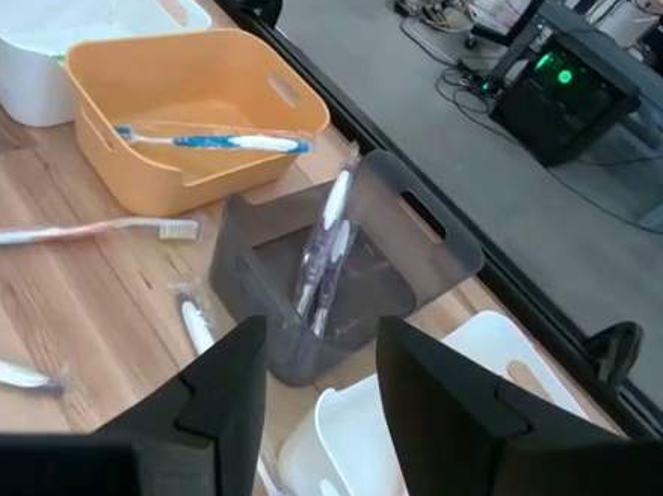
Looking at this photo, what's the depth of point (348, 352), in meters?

Estimated at 0.325 m.

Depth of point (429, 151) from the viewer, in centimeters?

Depth: 244.4 cm.

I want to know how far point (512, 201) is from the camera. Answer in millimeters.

I'd estimate 2492 mm.

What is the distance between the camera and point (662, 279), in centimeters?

Point (662, 279) sits about 263.4 cm away.

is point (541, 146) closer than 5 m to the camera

yes

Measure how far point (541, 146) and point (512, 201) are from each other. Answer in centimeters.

61.4 cm

